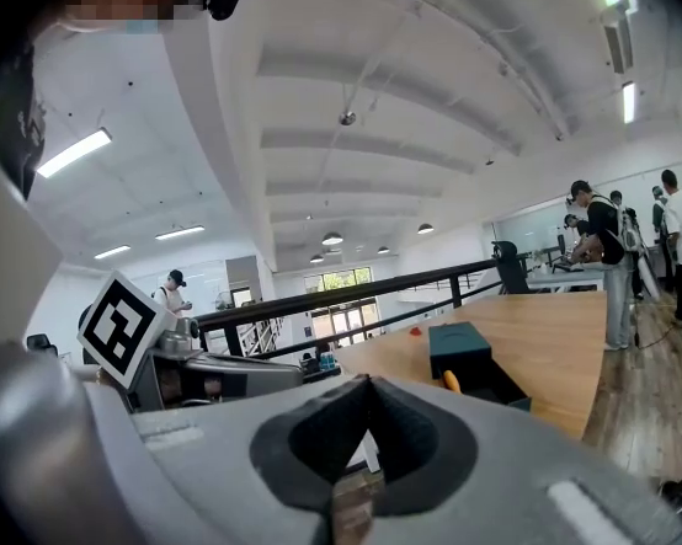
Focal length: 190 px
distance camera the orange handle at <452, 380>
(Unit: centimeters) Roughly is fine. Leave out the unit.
31
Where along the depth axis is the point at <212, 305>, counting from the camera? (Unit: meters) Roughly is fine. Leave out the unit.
4.43
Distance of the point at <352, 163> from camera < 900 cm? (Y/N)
Y
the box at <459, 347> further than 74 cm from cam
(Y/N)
N
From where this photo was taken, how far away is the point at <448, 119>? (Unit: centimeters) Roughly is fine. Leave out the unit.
257
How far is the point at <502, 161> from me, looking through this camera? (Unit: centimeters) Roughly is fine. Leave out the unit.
338
